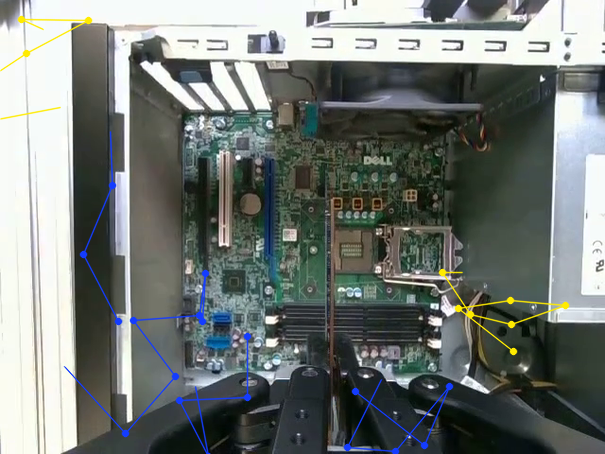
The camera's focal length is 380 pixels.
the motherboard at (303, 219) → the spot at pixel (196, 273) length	11.4 cm
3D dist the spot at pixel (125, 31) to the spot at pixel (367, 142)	21.8 cm
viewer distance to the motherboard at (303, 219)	35.1 cm
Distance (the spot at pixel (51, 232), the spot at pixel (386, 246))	32.4 cm
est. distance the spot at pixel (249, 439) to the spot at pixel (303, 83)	22.6 cm
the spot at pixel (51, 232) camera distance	36.2 cm
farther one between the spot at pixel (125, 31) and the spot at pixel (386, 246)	the spot at pixel (386, 246)
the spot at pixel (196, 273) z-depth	35.3 cm
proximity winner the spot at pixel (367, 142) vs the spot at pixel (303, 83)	the spot at pixel (303, 83)
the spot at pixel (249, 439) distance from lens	10.2 cm
